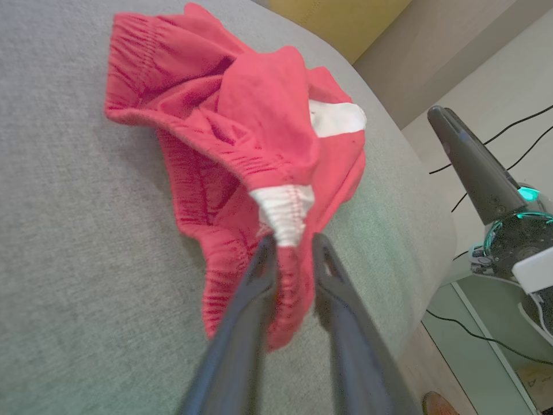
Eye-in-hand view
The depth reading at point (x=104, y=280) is 12cm.
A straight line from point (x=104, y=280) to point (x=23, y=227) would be 3cm long.
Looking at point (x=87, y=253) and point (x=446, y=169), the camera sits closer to point (x=87, y=253).
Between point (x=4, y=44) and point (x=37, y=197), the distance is 9cm.
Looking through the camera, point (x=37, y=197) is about 12cm away.
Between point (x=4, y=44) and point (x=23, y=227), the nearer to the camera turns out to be point (x=23, y=227).
